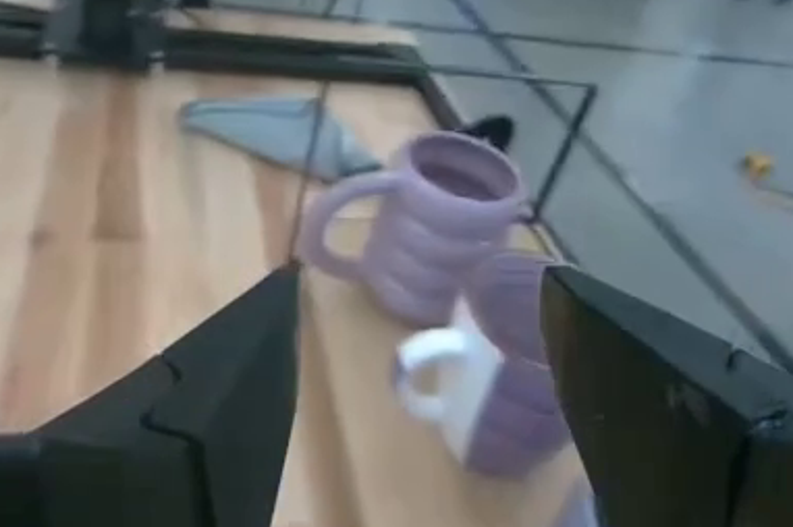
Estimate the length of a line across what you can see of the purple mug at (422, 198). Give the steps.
Real size ≈ 11.5 cm
Edge pixels: (369, 284), (462, 135)
Apparent size = sqrt((462 - 369)^2 + (284 - 135)^2) = 176 px
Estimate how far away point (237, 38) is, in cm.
82.3
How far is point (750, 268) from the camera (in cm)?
223.0
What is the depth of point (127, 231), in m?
0.528
